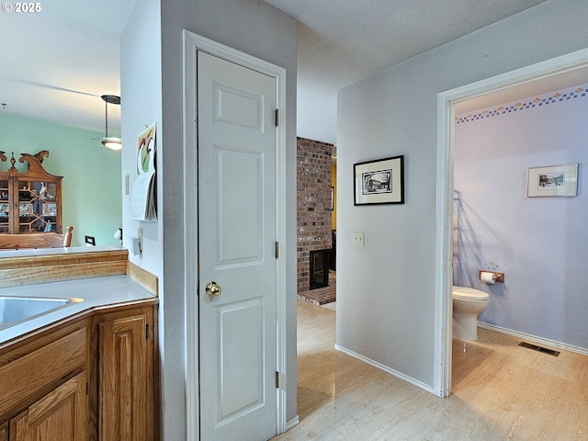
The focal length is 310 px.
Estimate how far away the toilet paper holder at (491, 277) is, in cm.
312.7
